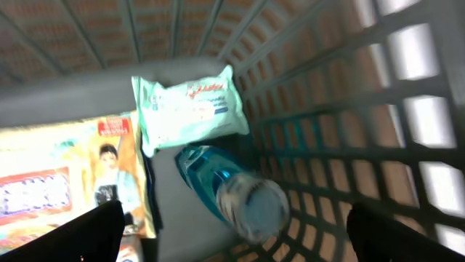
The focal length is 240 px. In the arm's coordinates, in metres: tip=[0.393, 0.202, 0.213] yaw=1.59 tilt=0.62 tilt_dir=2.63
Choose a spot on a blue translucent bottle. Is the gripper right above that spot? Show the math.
Blue translucent bottle: pixel (249, 211)
Going straight down, the gripper lands at: (177, 171)
Error right in the picture ≈ 0.016 m
Error up in the picture ≈ -0.005 m
Picture right, in the arm's axes = (cos(yaw), sin(yaw)) = (cos(1.59), sin(1.59)) = (-0.019, 1.000)
Picture up, in the arm's axes = (-sin(yaw), cos(yaw)) = (-1.000, -0.019)
Move = error right * picture right + error up * picture up = 0.016 * (-0.019, 1.000) + (-0.005) * (-1.000, -0.019) = (0.005, 0.016) m
Goal = tip + move = (0.393, 0.202) + (0.005, 0.016) = (0.398, 0.218) m
Distance to move = sqrt(0.005^2 + 0.016^2) = 0.017 m
Lined up (within 0.02 m)? 0.017 < 0.02, so yes
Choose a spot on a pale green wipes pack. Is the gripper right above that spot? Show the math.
Pale green wipes pack: pixel (189, 112)
Going straight down, the gripper lands at: (177, 171)
Error right in the picture ≈ 0.008 m
Error up in the picture ≈ 0.064 m
Picture right, in the arm's axes = (cos(yaw), sin(yaw)) = (cos(1.59), sin(1.59)) = (-0.019, 1.000)
Picture up, in the arm's axes = (-sin(yaw), cos(yaw)) = (-1.000, -0.019)
Move = error right * picture right + error up * picture up = 0.008 * (-0.019, 1.000) + 0.064 * (-1.000, -0.019) = (-0.064, 0.007) m
Goal = tip + move = (0.393, 0.202) + (-0.064, 0.007) = (0.329, 0.209) m
Distance to move = sqrt((-0.064)^2 + 0.007^2) = 0.064 m
Lined up (within 0.02 m)? 0.064 >= 0.02, so no
